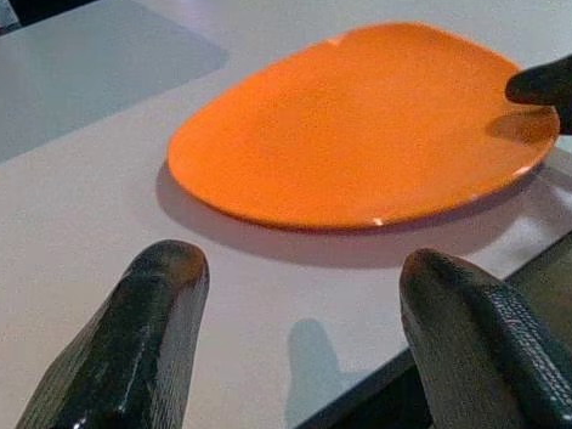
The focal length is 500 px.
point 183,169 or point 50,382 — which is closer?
point 50,382

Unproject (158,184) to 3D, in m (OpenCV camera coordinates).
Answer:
(-0.084, -0.020, 0.324)

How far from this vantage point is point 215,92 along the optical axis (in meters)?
0.413

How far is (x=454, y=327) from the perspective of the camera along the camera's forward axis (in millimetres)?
76

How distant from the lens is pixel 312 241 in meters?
0.255

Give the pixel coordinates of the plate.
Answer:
(356,123)

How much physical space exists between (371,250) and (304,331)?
2.15 inches

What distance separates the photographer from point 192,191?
0.992ft

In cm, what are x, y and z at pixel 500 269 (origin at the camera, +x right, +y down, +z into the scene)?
(9.9, 2.5, 23.1)

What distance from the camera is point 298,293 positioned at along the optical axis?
231mm

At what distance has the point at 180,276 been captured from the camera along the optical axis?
0.273 ft

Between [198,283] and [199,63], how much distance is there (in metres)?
0.410

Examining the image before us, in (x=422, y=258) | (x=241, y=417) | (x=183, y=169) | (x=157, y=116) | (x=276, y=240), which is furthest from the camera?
(x=157, y=116)

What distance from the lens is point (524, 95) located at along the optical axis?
0.281m

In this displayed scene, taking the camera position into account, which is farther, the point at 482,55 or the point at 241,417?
the point at 482,55

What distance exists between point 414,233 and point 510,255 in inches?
1.75

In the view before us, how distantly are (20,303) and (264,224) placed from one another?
142mm

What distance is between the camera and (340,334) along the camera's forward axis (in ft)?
0.688
